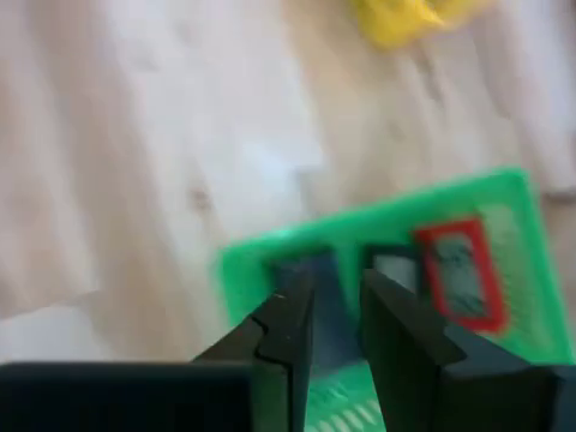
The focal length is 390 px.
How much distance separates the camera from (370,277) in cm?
9.9

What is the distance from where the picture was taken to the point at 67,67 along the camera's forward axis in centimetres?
19.2

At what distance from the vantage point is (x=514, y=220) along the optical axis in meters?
0.187

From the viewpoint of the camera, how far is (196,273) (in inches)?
7.78

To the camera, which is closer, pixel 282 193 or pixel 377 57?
pixel 282 193

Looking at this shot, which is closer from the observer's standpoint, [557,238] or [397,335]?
[397,335]

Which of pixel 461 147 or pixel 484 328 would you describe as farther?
pixel 461 147

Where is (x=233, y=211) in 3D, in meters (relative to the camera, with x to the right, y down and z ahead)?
(-0.028, -0.002, 0.205)

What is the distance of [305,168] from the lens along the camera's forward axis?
216 millimetres

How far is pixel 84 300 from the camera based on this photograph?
0.184 metres

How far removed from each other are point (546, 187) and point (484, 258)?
99 millimetres

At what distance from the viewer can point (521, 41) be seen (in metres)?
0.263

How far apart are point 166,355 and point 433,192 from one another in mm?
149

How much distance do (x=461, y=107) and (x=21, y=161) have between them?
0.247 meters

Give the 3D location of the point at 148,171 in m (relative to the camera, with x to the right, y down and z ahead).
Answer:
(-0.069, -0.022, 0.196)

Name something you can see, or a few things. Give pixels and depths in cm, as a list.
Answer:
- red block [462, 275]: 20.8 cm

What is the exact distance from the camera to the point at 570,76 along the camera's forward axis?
27.1 centimetres

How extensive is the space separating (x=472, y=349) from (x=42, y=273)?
18.6 centimetres
